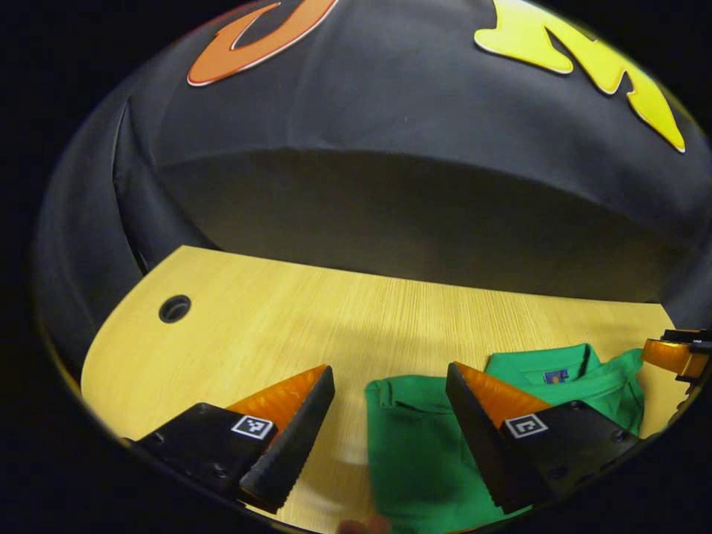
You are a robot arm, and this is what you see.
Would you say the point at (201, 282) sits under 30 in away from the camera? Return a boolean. True
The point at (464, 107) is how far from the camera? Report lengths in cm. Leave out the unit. 14.4
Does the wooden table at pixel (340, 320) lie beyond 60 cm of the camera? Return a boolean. False
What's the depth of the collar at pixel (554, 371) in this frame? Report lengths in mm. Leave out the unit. 176
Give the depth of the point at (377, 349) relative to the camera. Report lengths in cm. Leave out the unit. 24.3
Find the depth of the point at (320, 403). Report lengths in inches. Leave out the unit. 4.5
